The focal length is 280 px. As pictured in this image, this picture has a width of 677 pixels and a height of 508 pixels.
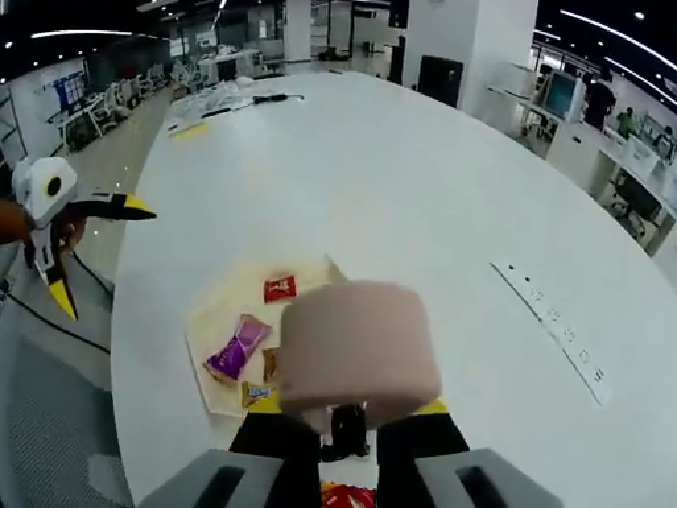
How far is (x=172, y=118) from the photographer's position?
967 millimetres

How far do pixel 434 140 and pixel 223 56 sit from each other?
556.4 cm

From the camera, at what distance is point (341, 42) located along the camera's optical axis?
529.0 centimetres

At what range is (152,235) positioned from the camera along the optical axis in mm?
432

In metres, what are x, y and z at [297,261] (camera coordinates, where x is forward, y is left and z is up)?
(0.353, 0.052, -0.010)

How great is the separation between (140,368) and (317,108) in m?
0.934

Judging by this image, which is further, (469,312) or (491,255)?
(491,255)

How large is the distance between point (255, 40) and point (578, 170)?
6.521 metres

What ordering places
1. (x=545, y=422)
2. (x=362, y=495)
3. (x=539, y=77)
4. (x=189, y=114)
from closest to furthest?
(x=362, y=495) < (x=545, y=422) < (x=189, y=114) < (x=539, y=77)

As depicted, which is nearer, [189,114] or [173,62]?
[189,114]

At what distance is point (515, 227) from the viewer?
45.8 cm

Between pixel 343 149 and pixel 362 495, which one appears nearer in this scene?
pixel 362 495

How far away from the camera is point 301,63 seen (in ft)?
17.229

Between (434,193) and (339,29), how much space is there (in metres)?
6.908

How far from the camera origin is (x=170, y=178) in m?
0.574

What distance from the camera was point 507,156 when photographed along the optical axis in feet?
2.295

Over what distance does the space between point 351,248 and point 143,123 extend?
550.7 cm

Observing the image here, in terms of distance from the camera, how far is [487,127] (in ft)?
2.915

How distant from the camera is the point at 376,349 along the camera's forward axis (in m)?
0.056

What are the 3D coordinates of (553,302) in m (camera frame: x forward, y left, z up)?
(0.335, -0.335, -0.073)

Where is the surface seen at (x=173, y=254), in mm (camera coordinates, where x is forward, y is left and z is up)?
(400, 270, 3)

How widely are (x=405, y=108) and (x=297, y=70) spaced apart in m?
4.947

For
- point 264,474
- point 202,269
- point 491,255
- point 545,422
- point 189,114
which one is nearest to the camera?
point 264,474
